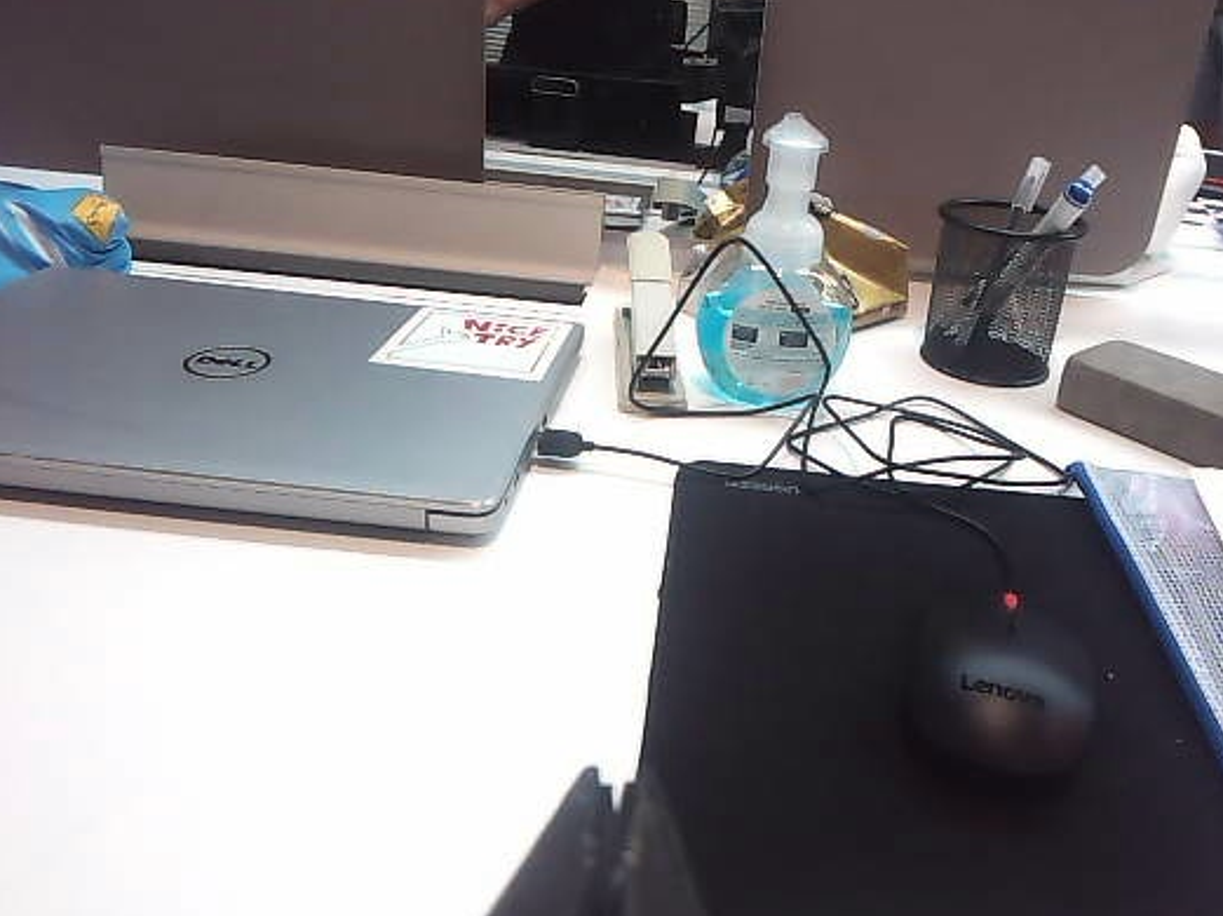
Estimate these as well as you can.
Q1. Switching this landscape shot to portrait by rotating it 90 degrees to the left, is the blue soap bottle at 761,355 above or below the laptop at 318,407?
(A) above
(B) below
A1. A

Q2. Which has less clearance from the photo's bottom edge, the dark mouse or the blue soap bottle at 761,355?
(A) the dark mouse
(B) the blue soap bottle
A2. A

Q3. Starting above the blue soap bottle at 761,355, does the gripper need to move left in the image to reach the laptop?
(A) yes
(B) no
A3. A

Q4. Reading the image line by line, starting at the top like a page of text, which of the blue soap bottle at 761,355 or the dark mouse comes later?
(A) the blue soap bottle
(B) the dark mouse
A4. B

